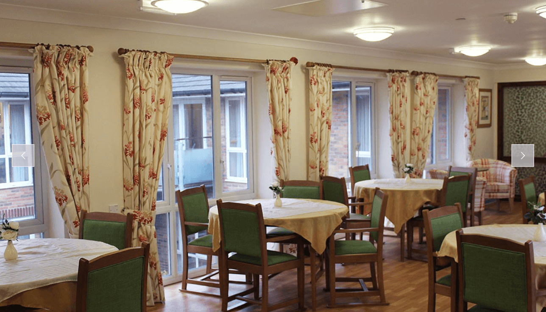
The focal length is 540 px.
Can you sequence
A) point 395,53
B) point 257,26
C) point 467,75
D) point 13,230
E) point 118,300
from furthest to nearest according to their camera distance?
point 467,75 → point 395,53 → point 257,26 → point 13,230 → point 118,300

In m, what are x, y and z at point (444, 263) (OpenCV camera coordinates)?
(1.18, 0.74, 3.76)

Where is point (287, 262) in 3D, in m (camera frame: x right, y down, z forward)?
(0.12, 0.88, 4.51)

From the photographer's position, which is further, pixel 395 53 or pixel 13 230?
pixel 395 53

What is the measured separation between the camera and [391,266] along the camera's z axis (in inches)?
240

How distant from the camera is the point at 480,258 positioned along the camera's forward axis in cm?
316

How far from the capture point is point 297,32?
594 cm

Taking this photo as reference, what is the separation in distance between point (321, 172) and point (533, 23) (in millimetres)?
2824

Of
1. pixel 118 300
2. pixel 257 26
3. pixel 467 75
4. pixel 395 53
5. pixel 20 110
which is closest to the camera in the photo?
pixel 118 300

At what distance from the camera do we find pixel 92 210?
188 inches

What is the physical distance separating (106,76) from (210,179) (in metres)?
1.75

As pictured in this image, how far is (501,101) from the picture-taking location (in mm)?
10664

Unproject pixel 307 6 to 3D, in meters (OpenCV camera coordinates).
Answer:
(0.29, -1.25, 4.55)

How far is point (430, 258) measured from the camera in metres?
3.89

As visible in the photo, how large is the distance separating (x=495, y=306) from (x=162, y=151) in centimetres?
314

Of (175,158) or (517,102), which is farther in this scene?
(517,102)

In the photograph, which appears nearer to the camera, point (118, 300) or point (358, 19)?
point (118, 300)

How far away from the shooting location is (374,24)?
5.41 m

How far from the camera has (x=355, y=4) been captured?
14.4 ft

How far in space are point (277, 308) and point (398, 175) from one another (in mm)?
4106

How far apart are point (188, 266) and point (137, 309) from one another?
2944 millimetres

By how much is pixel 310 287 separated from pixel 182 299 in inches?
48.7

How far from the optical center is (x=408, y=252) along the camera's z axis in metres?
6.38
